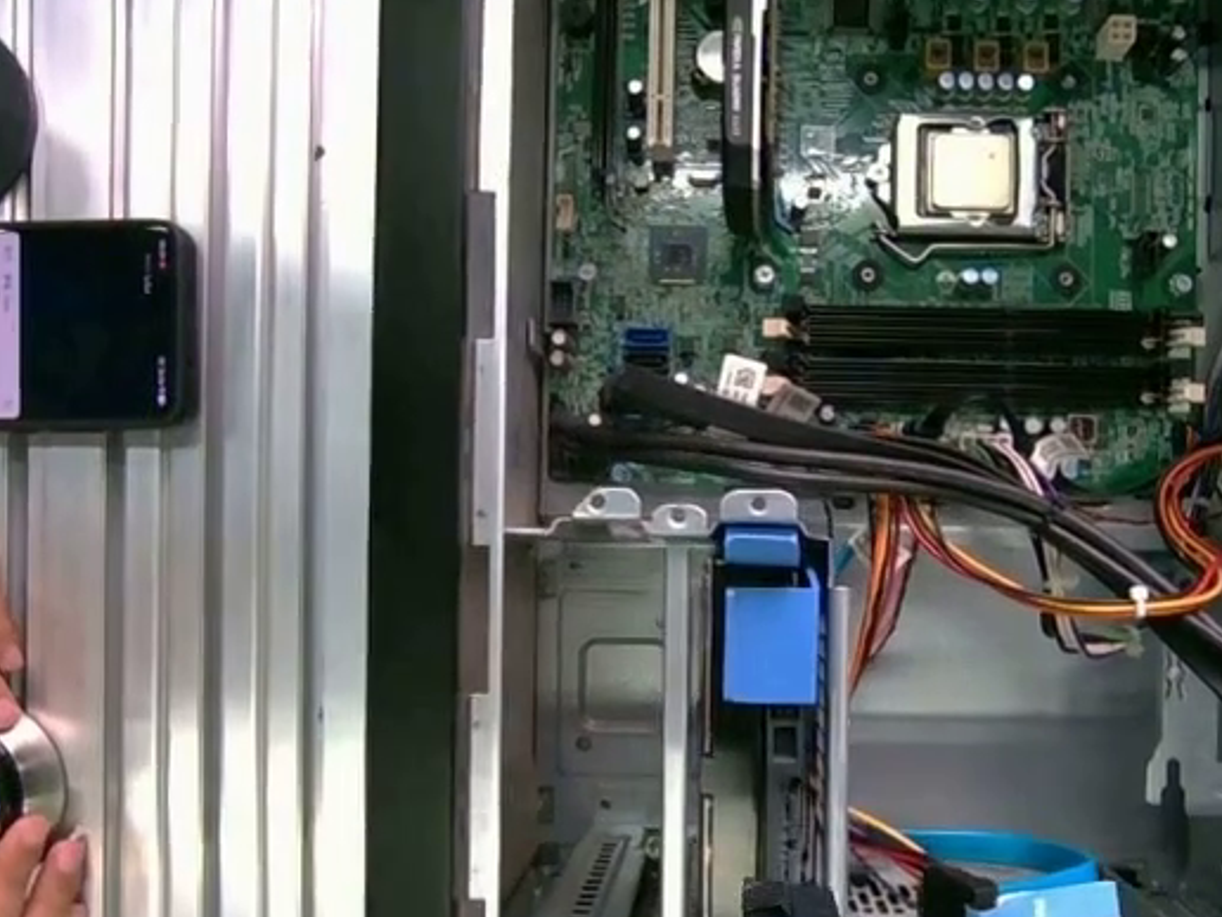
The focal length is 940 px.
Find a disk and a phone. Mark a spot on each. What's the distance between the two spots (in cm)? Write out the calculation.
Disk: at (770, 633), depth ≈ 21.0 cm
Phone: at (84, 325), depth ≈ 35.4 cm
Offset in the image plane ≈ 27.7 cm
Depth offset = 35.4 - 21.0 = 14.4 cm
Total distance = sqrt(offset in the image plane^2 + depth offset^2) = sqrt(27.7^2 + 14.4^2) = 31.2 cm
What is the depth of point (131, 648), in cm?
36.9
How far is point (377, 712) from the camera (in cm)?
19.4
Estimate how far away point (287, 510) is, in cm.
36.9
